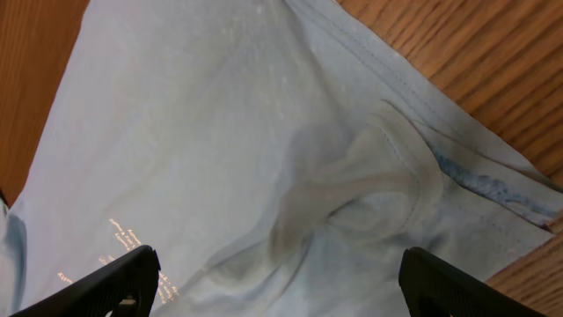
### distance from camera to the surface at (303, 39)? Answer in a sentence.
The distance from the camera to the surface at (303, 39) comes out to 167 mm.

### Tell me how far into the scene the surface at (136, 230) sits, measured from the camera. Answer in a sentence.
From the lens, the surface at (136, 230) is about 258 mm away.

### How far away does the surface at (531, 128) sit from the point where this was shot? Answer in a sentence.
The image puts the surface at (531, 128) at a depth of 127 mm.

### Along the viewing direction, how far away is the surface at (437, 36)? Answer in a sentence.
The distance between the lens and the surface at (437, 36) is 138 mm.

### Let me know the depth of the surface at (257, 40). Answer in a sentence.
The surface at (257, 40) lies at roughly 180 mm from the camera.

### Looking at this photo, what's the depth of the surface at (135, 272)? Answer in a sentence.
The z-distance from the camera to the surface at (135, 272) is 80 mm.

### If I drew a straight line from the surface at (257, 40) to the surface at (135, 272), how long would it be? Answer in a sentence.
The distance separating the surface at (257, 40) and the surface at (135, 272) is roughly 148 mm.

